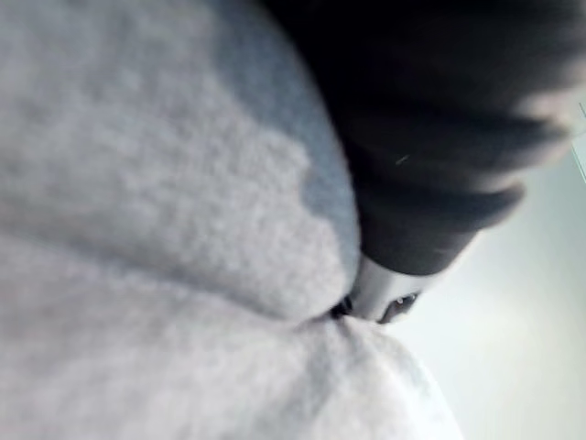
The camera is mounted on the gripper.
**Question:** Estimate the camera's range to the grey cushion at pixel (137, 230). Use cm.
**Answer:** Close to 5.5cm.

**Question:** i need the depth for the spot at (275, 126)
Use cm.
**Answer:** 6.2cm, roughly.

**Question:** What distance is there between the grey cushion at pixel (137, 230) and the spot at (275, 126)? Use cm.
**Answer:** ~3.6cm

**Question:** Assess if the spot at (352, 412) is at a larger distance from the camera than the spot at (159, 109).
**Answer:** yep

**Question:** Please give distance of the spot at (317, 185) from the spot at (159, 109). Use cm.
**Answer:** The distance is about 3.7cm.

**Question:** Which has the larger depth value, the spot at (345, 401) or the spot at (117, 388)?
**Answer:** It would be the spot at (345, 401).

